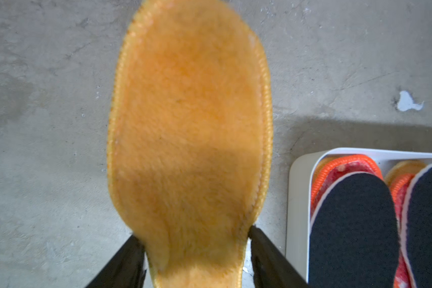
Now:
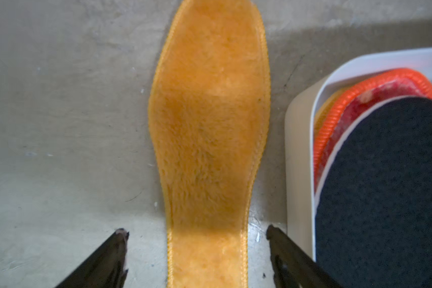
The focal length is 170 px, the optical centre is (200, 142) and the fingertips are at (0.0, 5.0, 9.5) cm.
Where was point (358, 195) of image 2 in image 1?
[335, 230]
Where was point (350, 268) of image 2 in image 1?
[329, 282]
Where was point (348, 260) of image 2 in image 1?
[328, 276]
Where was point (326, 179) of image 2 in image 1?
[315, 217]
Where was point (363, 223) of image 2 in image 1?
[338, 250]
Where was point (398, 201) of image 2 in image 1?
[359, 237]
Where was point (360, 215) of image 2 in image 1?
[336, 244]
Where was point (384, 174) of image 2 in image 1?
[351, 218]
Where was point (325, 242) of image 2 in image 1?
[314, 261]
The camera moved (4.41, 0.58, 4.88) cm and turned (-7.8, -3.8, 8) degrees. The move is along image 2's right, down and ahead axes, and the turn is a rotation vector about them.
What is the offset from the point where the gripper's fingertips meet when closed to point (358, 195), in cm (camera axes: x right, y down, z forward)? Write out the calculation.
In image 1: (335, 230)
Lens distortion: small
Without the rotation = (335, 230) rotated by (7.8, 3.8, -8) degrees = (356, 187)
Parallax in y = 187 - 195 = -8 px, too small to triangulate
Estimated depth ≈ 9.0 cm
Right of the camera ≈ 8.4 cm
Down from the camera ≈ 2.6 cm
From the fingertips = (right, down, depth) - fingertips = (8.4, 2.6, 9.0) - (0.0, 5.0, 9.5) = (8.4, -2.4, -0.5) cm
Is that point where the fingertips would close? no
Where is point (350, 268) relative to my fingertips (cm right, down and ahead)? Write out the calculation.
In image 1: (329, 282)
Lens distortion: small, but non-square pixels can throw off triangulation
Estimated depth ≈ 9.5 cm
Right of the camera ≈ 8.4 cm
Down from the camera ≈ 6.6 cm
From the fingertips = (right, down, depth) - fingertips = (8.4, 6.6, 9.5) - (0.0, 5.0, 9.5) = (8.4, 1.6, 0.0) cm
Is that point where the fingertips would close? no
